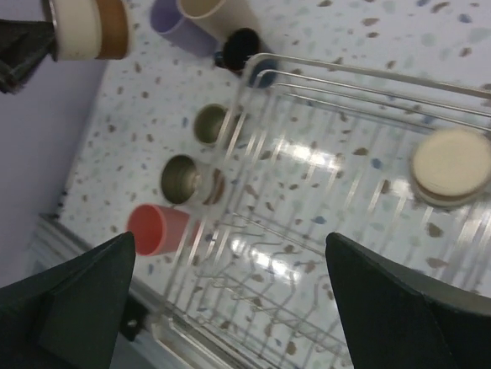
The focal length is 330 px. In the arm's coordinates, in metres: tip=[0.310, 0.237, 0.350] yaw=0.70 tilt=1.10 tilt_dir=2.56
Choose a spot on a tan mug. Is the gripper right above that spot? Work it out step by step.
Tan mug: at (219, 13)
Spot straight below the gripper: (354, 247)
Offset right in the picture ~ -0.132 m
Offset up in the picture ~ 0.305 m
Picture right, in the arm's axes = (cos(yaw), sin(yaw)) = (cos(0.70), sin(0.70)) = (0.765, 0.644)
Picture up, in the arm's axes = (-sin(yaw), cos(yaw)) = (-0.644, 0.765)
Move = offset right * picture right + offset up * picture up = -0.132 * (0.765, 0.644) + 0.305 * (-0.644, 0.765) = (-0.297, 0.148) m
New position = tip + move = (0.310, 0.237) + (-0.297, 0.148) = (0.013, 0.385) m
Distance to move = sqrt((-0.297)**2 + 0.148**2) = 0.332 m
Lined up (within 0.02 m)? 0.332 >= 0.02, so no
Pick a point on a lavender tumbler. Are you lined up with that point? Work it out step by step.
Lavender tumbler: at (180, 26)
Spot straight below the gripper: (354, 247)
Offset right in the picture ~ -0.210 m
Offset up in the picture ~ 0.323 m
Picture right, in the arm's axes = (cos(yaw), sin(yaw)) = (cos(0.70), sin(0.70)) = (0.765, 0.644)
Picture up, in the arm's axes = (-sin(yaw), cos(yaw)) = (-0.644, 0.765)
Move = offset right * picture right + offset up * picture up = -0.210 * (0.765, 0.644) + 0.323 * (-0.644, 0.765) = (-0.369, 0.112) m
New position = tip + move = (0.310, 0.237) + (-0.369, 0.112) = (-0.059, 0.349) m
Distance to move = sqrt((-0.369)**2 + 0.112**2) = 0.386 m
Lined up (within 0.02 m)? 0.386 >= 0.02, so no
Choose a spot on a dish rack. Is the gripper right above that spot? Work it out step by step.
Dish rack: at (314, 159)
Spot straight below the gripper: (354, 247)
Offset right in the picture ~ -0.047 m
Offset up in the picture ~ 0.126 m
Picture right, in the arm's axes = (cos(yaw), sin(yaw)) = (cos(0.70), sin(0.70)) = (0.765, 0.644)
Picture up, in the arm's axes = (-sin(yaw), cos(yaw)) = (-0.644, 0.765)
Move = offset right * picture right + offset up * picture up = -0.047 * (0.765, 0.644) + 0.126 * (-0.644, 0.765) = (-0.117, 0.066) m
New position = tip + move = (0.310, 0.237) + (-0.117, 0.066) = (0.193, 0.303) m
Distance to move = sqrt((-0.117)**2 + 0.066**2) = 0.134 m
Lined up (within 0.02 m)? 0.134 >= 0.02, so no
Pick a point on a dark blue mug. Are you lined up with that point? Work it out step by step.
Dark blue mug: at (244, 44)
Spot straight below the gripper: (354, 247)
Offset right in the picture ~ -0.123 m
Offset up in the picture ~ 0.289 m
Picture right, in the arm's axes = (cos(yaw), sin(yaw)) = (cos(0.70), sin(0.70)) = (0.765, 0.644)
Picture up, in the arm's axes = (-sin(yaw), cos(yaw)) = (-0.644, 0.765)
Move = offset right * picture right + offset up * picture up = -0.123 * (0.765, 0.644) + 0.289 * (-0.644, 0.765) = (-0.280, 0.142) m
New position = tip + move = (0.310, 0.237) + (-0.280, 0.142) = (0.030, 0.379) m
Distance to move = sqrt((-0.280)**2 + 0.142**2) = 0.314 m
Lined up (within 0.02 m)? 0.314 >= 0.02, so no
